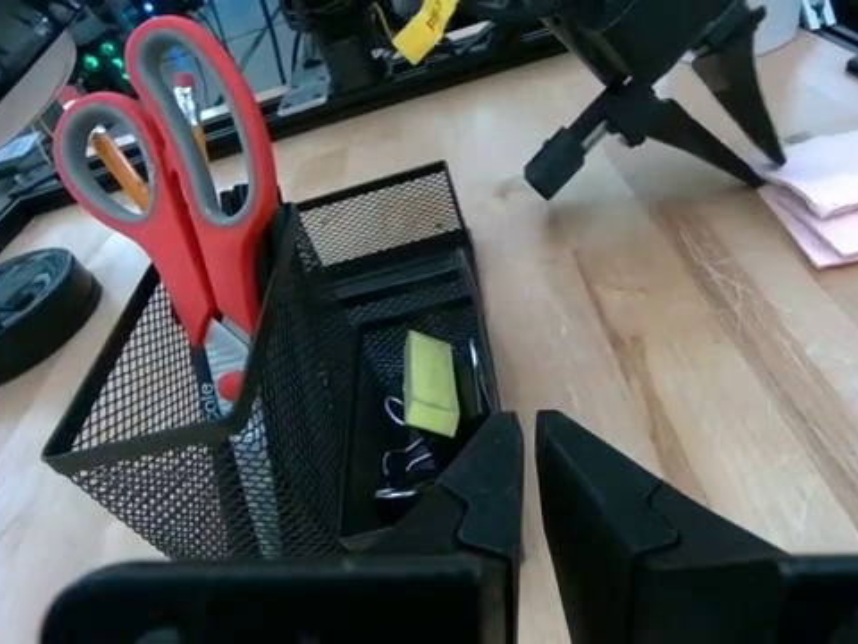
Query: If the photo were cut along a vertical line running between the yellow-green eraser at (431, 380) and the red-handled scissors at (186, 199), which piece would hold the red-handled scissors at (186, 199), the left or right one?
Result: left
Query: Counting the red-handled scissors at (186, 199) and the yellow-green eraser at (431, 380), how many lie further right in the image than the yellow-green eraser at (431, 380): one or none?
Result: none
